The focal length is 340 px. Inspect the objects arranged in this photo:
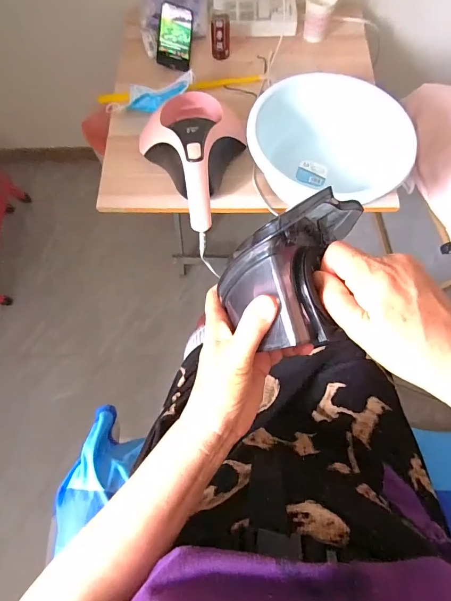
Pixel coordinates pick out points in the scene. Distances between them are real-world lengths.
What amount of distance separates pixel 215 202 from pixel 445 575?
589 mm

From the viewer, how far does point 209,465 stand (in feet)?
0.879

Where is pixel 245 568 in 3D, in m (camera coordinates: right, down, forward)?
(0.014, 0.183, 0.232)

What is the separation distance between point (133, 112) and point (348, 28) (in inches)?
23.08

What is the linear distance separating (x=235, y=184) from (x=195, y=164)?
0.460ft

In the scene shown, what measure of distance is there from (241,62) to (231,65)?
0.025 m

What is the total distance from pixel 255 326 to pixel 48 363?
1249 millimetres

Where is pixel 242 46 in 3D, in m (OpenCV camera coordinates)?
(0.042, -0.634, 0.846)

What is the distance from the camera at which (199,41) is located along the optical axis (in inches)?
32.91

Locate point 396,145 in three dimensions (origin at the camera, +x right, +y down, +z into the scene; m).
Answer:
(0.305, -0.276, 0.606)

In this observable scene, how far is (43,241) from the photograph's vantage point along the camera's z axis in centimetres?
133.2

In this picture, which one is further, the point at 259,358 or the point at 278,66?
the point at 278,66

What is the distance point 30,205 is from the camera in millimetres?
1334

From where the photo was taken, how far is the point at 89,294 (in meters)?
1.304

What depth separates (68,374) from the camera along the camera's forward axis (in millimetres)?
1229

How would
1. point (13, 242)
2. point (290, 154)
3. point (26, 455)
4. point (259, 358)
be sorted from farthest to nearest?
1. point (13, 242)
2. point (26, 455)
3. point (290, 154)
4. point (259, 358)

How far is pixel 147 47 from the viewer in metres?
0.810

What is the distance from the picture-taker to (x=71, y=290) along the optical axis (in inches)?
51.97

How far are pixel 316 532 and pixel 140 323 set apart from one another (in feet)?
3.354

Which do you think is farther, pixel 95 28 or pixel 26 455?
pixel 95 28

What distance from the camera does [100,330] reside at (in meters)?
1.260

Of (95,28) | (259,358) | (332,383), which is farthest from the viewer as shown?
(95,28)

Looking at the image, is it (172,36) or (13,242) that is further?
(13,242)
